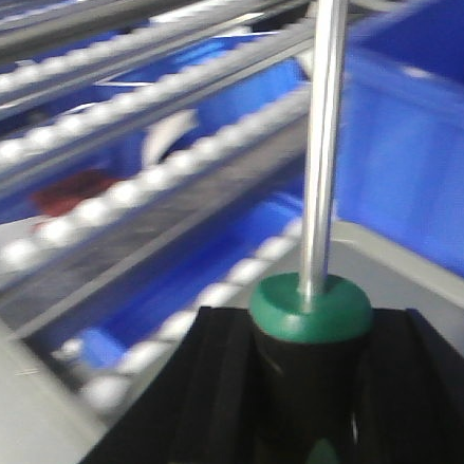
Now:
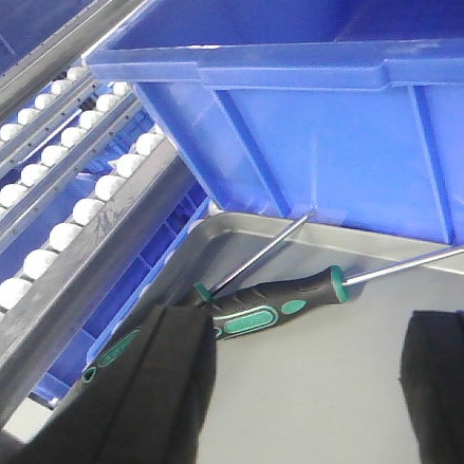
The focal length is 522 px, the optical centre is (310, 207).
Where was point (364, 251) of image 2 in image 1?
[454, 292]
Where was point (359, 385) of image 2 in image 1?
hidden
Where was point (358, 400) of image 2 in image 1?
hidden
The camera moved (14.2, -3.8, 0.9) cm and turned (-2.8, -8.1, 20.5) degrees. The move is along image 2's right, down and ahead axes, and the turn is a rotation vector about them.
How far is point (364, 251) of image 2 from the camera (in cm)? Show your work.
Same point in image 1: (454, 292)
Lens distortion: small
Without the rotation = (454, 292) rotated by (2.8, 8.1, -20.5) degrees = (552, 198)
Disparity in x = 552 - 364 = 188 px
Pixels from centre = 552 - 310 = 242 px
Depth = (focal length · move right - pixels from centre · move ahead) / disparity = (522 · 14.2 - 242 · 0.9) / 188 = (7412.4 - 217.8) / 188 = 7194.6 / 188 = 38.3 cm
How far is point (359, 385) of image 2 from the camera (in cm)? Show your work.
Same point in image 1: hidden, so can't triangulate
Depth ≈ 31.9 cm
